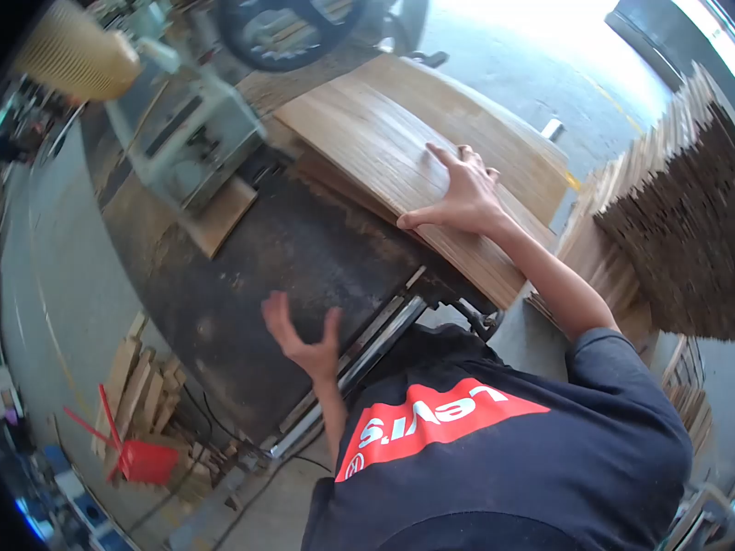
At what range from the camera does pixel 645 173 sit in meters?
0.63

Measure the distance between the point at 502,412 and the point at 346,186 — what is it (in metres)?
0.51

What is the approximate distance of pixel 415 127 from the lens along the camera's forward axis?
42.6 cm

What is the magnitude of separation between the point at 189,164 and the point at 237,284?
275mm

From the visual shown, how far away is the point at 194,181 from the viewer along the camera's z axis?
1.579 ft

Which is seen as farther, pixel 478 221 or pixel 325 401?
pixel 325 401

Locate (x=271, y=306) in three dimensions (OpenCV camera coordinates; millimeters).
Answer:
(-165, 52, 465)

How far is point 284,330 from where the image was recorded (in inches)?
17.39

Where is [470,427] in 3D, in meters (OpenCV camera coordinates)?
(0.089, 0.135, 0.212)

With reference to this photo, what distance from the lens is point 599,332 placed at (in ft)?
0.84

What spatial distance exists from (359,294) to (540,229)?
1.169 feet

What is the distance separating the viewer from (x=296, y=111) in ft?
1.42

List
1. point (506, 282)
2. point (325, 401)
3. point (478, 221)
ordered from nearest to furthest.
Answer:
1. point (478, 221)
2. point (506, 282)
3. point (325, 401)

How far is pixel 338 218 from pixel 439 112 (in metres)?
0.30

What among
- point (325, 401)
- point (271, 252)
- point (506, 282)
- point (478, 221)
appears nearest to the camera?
point (478, 221)

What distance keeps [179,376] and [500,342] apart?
1573mm

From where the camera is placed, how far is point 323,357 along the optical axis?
44.7 centimetres

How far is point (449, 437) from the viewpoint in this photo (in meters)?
0.21

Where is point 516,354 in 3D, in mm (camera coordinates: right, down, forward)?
(801, 431, 1333)

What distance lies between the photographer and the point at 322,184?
1.932 feet

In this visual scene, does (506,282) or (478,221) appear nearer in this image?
(478,221)

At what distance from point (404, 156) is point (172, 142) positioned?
0.42 m

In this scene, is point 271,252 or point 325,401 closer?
point 325,401
